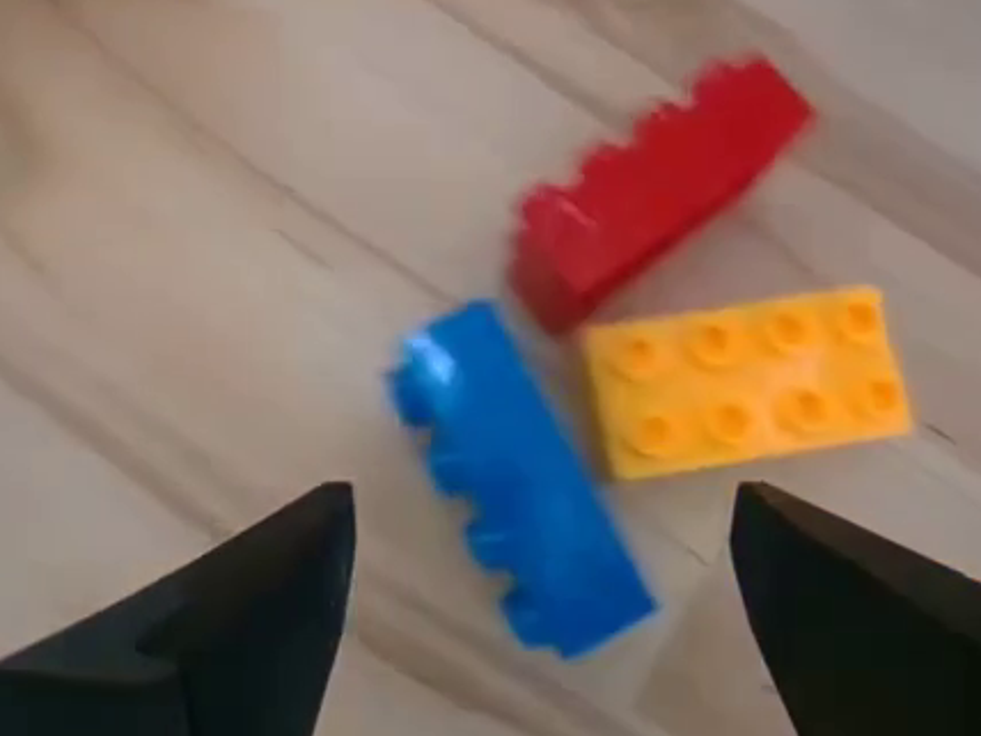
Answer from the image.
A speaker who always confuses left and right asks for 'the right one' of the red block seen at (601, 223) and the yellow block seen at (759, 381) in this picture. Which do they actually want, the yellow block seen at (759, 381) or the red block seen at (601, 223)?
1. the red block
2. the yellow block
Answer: 1.
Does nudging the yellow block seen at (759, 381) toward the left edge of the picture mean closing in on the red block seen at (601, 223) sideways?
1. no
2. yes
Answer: 2.
